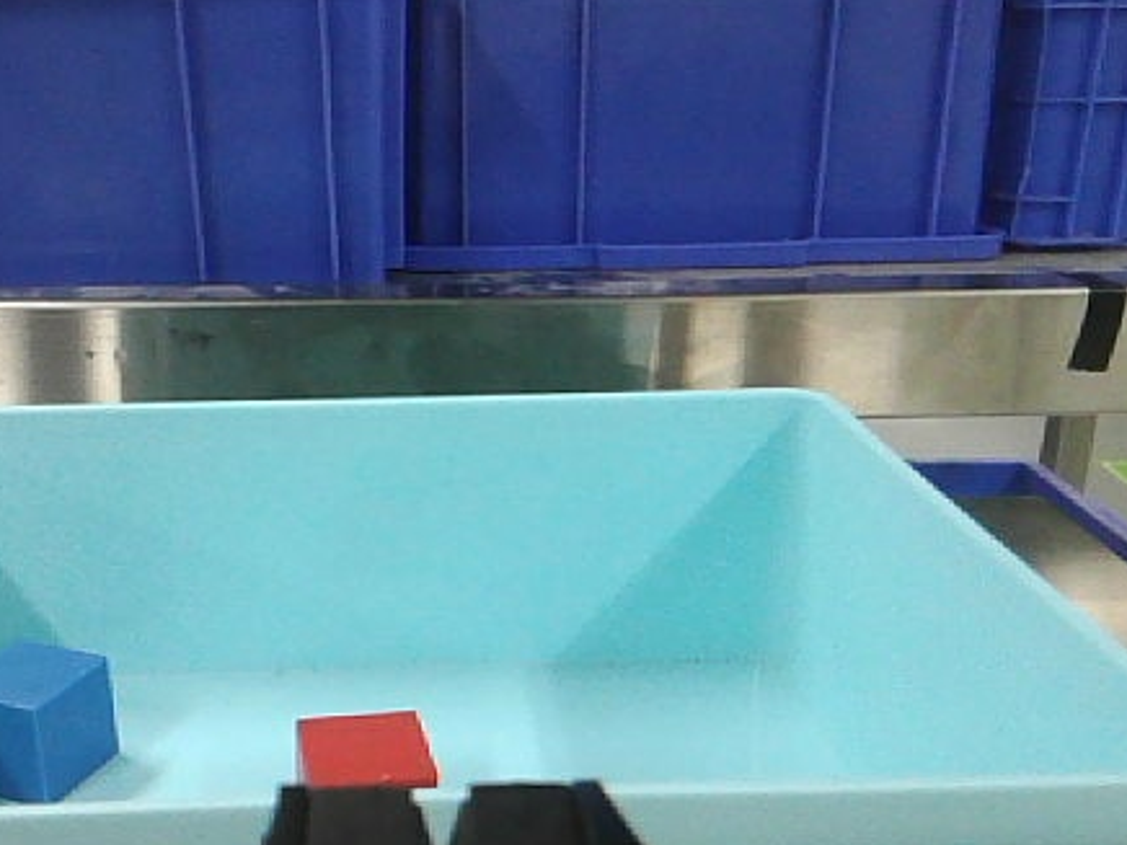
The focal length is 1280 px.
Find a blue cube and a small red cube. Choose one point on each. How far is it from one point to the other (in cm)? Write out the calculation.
Blue cube: at (27, 719), depth: about 36.5 cm
Small red cube: at (365, 753), depth: about 34.2 cm
Offset in the image plane: about 9.8 cm
Depth offset = 36.5 - 34.2 = 2.3 cm
Total distance = sqrt(offset in the image plane^2 + depth offset^2) = sqrt(9.8^2 + 2.3^2) = 10.1 cm
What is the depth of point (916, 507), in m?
0.34
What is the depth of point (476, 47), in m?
0.70
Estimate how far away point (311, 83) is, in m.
0.61
